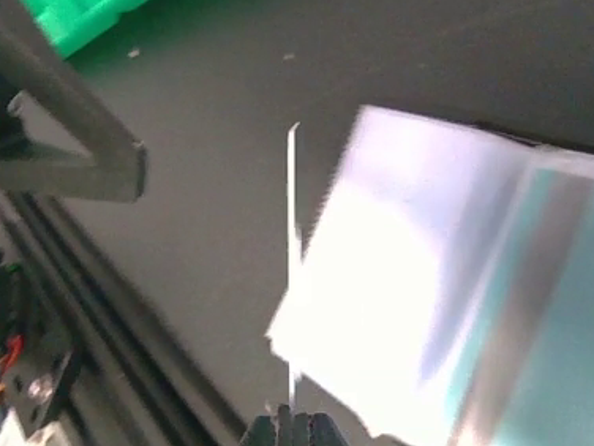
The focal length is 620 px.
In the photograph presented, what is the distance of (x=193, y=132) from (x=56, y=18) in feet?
0.476

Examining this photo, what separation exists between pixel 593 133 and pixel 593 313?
0.175ft

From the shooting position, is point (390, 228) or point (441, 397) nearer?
point (441, 397)

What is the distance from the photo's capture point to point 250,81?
0.300 m

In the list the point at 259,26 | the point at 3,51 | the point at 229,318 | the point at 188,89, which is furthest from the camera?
the point at 188,89

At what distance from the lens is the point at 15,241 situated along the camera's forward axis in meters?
0.444

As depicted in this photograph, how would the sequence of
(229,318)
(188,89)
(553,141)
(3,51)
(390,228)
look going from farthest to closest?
(188,89) > (229,318) > (390,228) > (553,141) > (3,51)

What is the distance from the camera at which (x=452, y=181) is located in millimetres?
191

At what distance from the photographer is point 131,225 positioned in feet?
1.144

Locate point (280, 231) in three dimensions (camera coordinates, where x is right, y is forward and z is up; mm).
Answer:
(-7, 258, -4)

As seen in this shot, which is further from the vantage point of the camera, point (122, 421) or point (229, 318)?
point (122, 421)

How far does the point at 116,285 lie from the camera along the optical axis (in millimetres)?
344

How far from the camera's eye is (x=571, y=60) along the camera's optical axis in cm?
18.6

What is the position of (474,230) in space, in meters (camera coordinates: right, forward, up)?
(0.052, 0.182, -0.002)

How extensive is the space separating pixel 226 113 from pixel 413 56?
4.31 inches

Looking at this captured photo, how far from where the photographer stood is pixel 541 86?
0.626ft

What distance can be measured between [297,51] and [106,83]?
0.192 metres

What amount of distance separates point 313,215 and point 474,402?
10.1cm

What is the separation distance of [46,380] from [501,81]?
0.292 metres

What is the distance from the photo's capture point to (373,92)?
0.240m

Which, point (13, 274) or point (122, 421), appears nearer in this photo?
point (122, 421)

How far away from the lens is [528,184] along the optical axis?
17.4 cm

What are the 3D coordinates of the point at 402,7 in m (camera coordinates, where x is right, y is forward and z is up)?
(0.040, 0.240, 0.083)
